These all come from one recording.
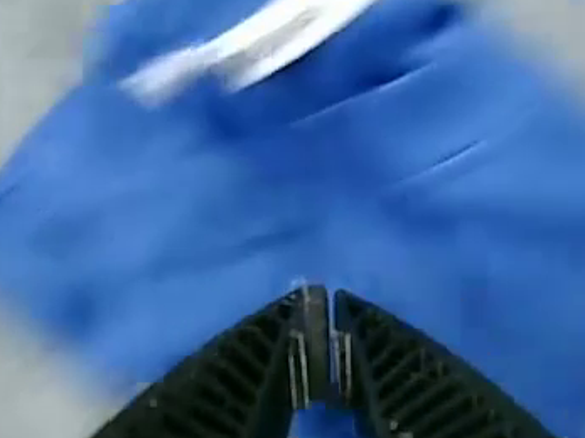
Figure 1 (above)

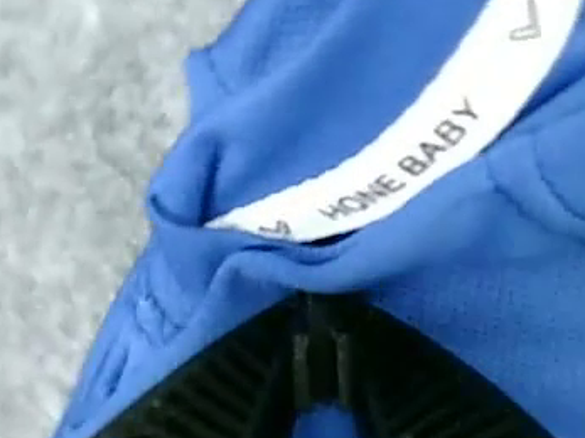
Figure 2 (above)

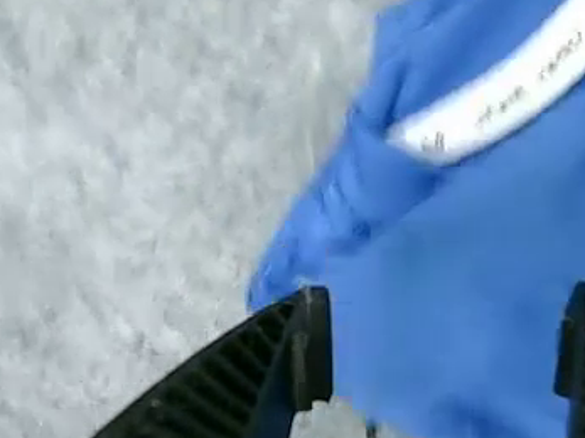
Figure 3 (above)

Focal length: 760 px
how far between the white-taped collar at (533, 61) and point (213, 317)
101 millimetres
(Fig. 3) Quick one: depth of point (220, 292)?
198 millimetres
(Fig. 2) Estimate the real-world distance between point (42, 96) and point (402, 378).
73 millimetres
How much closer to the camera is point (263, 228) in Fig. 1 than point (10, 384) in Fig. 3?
60 millimetres
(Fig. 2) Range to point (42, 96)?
129 millimetres
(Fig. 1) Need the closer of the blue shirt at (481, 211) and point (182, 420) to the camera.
point (182, 420)
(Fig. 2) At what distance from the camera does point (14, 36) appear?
127 millimetres
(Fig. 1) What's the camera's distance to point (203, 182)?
150 millimetres
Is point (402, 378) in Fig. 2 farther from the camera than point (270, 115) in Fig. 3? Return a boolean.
false
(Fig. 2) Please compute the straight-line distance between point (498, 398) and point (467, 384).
5 millimetres
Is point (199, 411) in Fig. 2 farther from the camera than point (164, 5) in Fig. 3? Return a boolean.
false
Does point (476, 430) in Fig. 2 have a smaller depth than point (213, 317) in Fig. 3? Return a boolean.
true
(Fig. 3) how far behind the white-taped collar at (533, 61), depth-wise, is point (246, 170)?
29 millimetres
